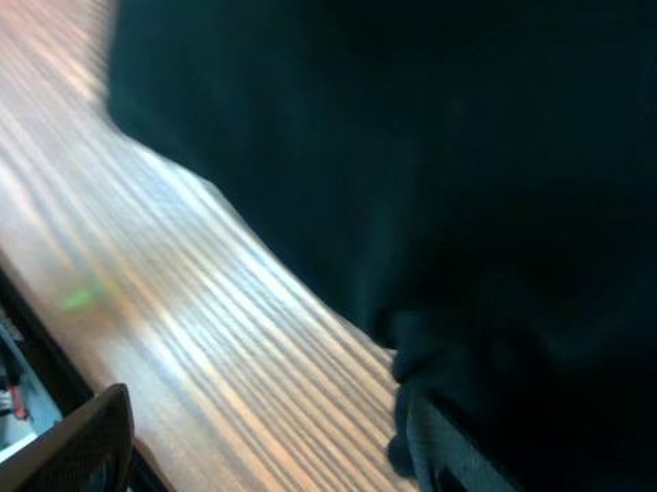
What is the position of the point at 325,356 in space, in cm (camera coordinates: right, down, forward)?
(-0.2, 4.5, 18.2)

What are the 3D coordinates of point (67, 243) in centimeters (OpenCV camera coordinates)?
(-17.1, -0.1, 27.3)

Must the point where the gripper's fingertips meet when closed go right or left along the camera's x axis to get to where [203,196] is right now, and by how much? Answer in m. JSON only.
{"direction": "left", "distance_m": 0.046}

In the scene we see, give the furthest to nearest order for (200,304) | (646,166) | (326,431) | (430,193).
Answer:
(200,304) → (326,431) → (430,193) → (646,166)

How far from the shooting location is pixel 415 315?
0.148 meters

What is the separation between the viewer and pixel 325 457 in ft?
0.653

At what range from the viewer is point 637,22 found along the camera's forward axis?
0.344 feet

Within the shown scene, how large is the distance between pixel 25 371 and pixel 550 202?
35.9 centimetres

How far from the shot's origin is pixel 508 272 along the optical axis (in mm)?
133

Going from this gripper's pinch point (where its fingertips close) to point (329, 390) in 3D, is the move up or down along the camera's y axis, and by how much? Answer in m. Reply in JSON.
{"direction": "down", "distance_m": 0.026}

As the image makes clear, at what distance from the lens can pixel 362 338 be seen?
0.170 metres

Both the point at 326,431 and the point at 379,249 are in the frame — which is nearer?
the point at 379,249

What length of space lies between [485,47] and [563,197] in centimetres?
4.4

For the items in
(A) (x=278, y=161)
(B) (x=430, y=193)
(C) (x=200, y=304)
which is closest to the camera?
(B) (x=430, y=193)

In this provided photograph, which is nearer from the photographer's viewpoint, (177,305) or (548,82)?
(548,82)

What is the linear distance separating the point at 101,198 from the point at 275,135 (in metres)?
0.135

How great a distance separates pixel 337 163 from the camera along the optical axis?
0.150 meters

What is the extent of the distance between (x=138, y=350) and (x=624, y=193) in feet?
0.816

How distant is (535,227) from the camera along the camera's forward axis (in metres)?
0.126

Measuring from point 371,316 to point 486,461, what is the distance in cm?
9.1

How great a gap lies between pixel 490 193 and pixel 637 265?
0.125 ft

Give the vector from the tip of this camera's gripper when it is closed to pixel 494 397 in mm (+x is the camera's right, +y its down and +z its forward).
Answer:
(60, 11, 46)

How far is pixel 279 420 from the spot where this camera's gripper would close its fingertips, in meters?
0.123

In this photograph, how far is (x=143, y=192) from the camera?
0.709ft

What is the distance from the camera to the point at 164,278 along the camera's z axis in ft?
0.740

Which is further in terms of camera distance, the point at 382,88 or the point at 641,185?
the point at 382,88

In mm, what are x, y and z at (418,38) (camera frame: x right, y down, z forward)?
(25, -58, 127)
